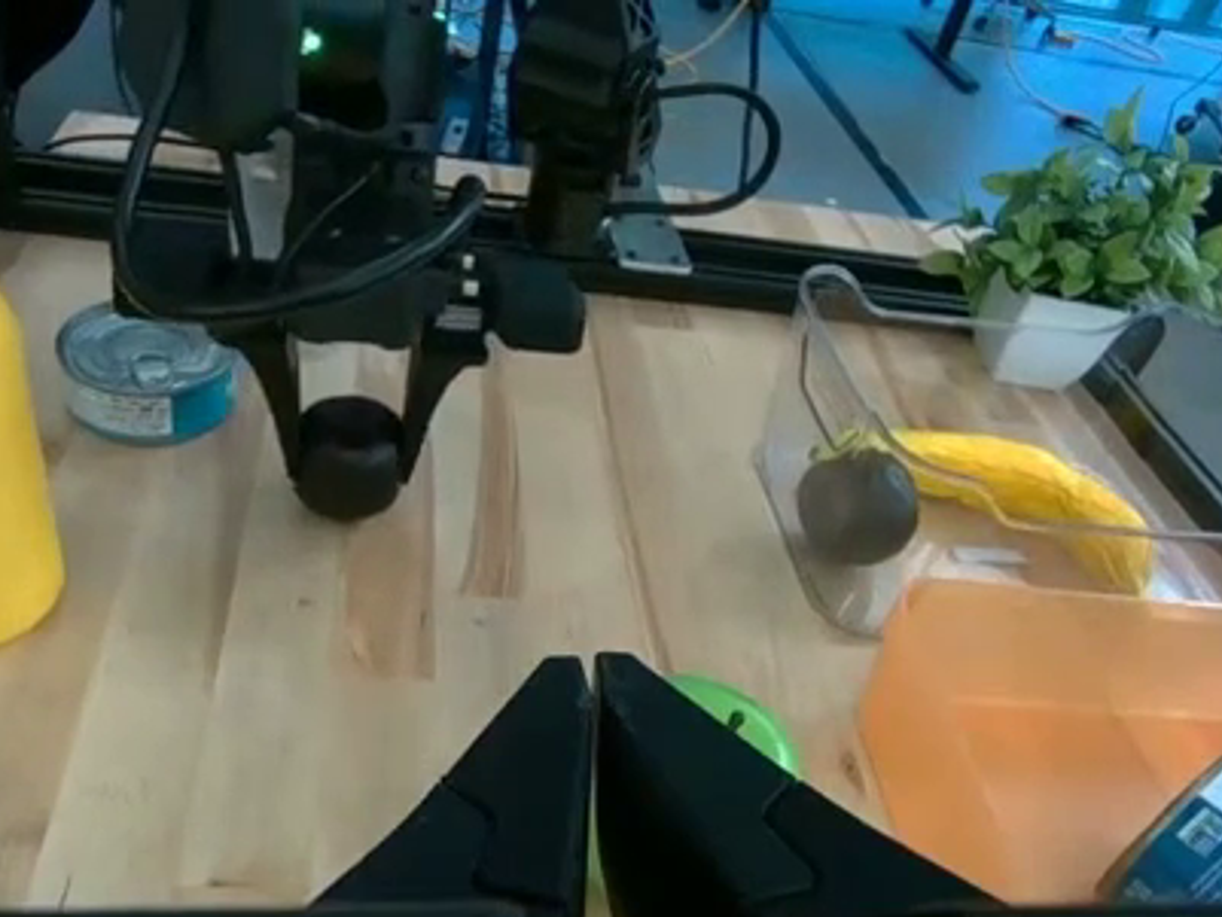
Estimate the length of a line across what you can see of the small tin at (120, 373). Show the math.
Physical size: about 8.2 cm
Opposite edges: (59, 357), (233, 403)
Size in the image = sqrt((233 - 59)^2 + (403 - 357)^2) = 180 px
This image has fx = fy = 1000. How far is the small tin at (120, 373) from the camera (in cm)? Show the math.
Distance = focal length * physical size / size in the image = 1000 * 8.2 / 180 = 45.6 cm
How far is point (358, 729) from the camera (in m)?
0.39
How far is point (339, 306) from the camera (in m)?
0.34
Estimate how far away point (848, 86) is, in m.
3.76
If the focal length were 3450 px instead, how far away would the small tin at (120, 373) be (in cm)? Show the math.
Distance = focal length * physical size / size in the image = 3450 * 8.2 / 180 = 157.2 cm
